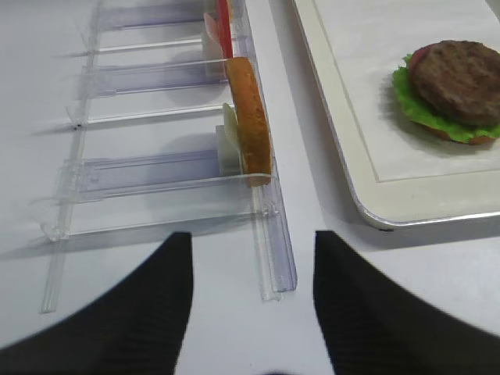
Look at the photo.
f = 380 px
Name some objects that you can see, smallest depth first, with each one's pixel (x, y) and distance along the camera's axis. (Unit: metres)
- brown bread bun: [253, 130], 0.251 m
- white tray: [387, 205], 0.313 m
- brown burger patty: [460, 80], 0.336 m
- green lettuce leaf: [413, 107], 0.344 m
- red tomato slice: [227, 38], 0.361 m
- red tomato slice: [417, 56], 0.361 m
- white paper sheet: [369, 39], 0.429 m

